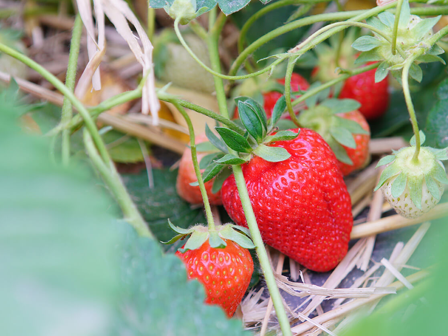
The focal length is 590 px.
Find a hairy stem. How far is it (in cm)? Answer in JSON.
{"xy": [71, 87], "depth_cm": 15.7}
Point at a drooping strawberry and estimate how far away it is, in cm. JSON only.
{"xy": [287, 187], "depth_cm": 15.6}
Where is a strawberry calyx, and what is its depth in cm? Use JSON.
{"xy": [247, 140], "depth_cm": 15.6}
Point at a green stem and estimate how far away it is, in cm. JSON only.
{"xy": [334, 17], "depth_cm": 16.0}
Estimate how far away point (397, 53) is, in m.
0.154
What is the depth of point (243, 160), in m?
0.155
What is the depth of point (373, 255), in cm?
18.4
